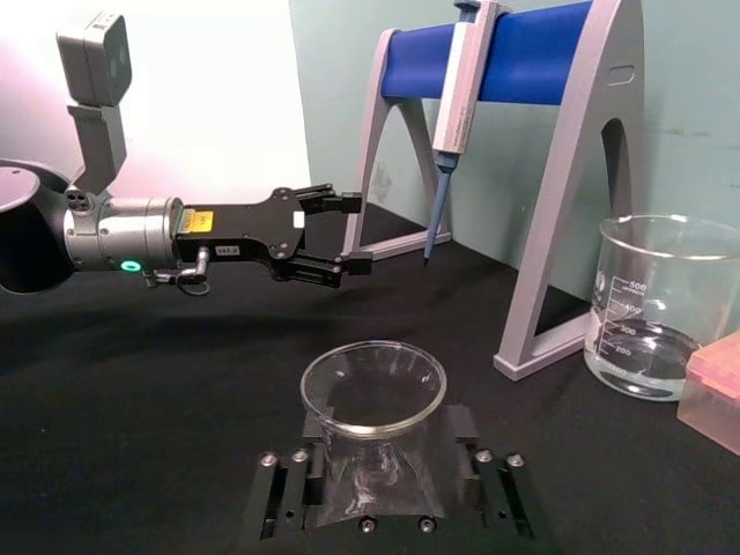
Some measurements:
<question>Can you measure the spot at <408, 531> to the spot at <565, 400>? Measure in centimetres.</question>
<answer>~27.8 cm</answer>
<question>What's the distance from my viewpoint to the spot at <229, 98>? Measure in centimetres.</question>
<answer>Roughly 95.8 cm.</answer>
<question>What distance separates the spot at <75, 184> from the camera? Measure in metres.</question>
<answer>Approximately 0.303 m.</answer>
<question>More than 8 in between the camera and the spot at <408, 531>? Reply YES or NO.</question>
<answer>NO</answer>
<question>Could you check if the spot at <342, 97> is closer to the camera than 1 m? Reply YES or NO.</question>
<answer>YES</answer>
